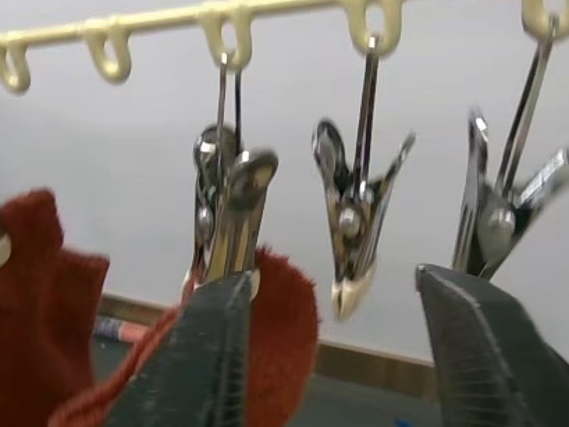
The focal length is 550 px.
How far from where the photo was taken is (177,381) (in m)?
0.07

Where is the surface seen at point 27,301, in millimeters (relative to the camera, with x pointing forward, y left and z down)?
(201, 96, 33)

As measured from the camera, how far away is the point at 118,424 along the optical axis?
0.06 meters

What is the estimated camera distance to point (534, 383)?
0.07 m

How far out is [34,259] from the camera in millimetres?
206

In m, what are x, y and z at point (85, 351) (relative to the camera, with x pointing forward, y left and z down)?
(0.239, 0.089, 0.061)

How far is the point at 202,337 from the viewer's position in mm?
74

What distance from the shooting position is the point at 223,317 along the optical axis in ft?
0.26

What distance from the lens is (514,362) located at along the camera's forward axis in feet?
0.22

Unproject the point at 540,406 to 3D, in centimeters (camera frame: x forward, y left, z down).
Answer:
(6.2, -3.0, 2.3)

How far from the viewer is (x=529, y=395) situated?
63mm

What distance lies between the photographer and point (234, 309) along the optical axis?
0.269ft
